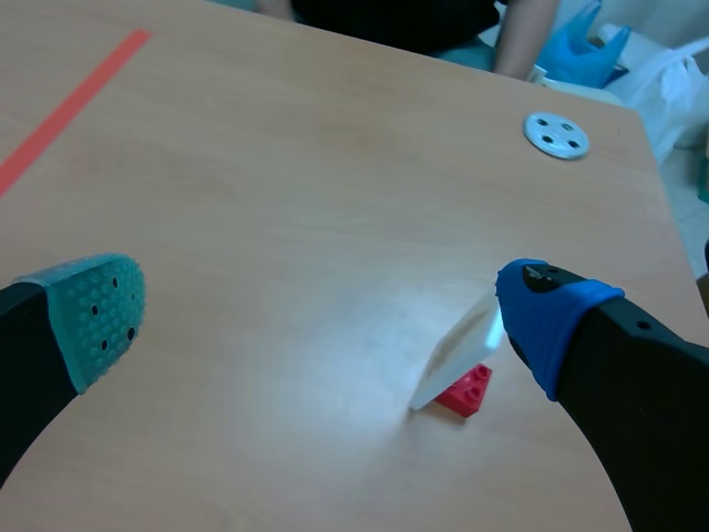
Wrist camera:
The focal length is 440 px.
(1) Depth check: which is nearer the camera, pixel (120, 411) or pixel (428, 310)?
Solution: Pixel (120, 411), by the look of it.
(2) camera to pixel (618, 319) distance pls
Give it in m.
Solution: It's 0.077 m away.
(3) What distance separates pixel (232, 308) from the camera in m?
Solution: 0.315 m, roughly.
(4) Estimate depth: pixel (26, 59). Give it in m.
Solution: Its depth is about 0.423 m.
